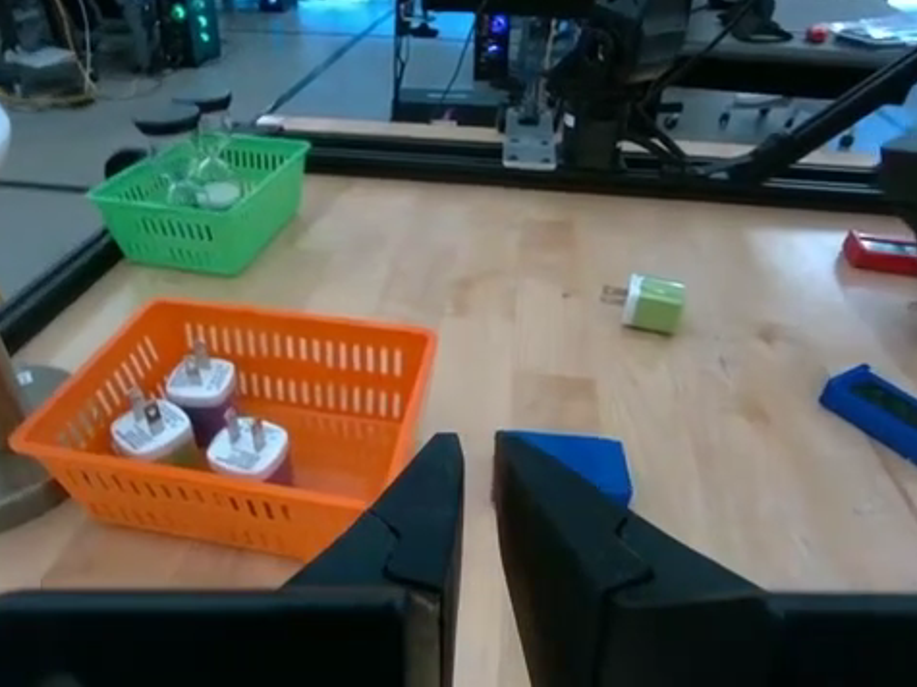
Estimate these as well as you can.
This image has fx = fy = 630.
Q: Which sideways direction should the gripper take to stay clear of the blue block at x=589, y=454?
A: left
Q: Is 0.4 metres of forward travel too little to carry the fingertips to the point where they line up with the orange tray at x=331, y=369? Answer yes or no.
A: no
Q: In the wrist camera image, does the blue block at x=589, y=454 need to be moved right or left to be at the orange tray at x=331, y=369?
A: left
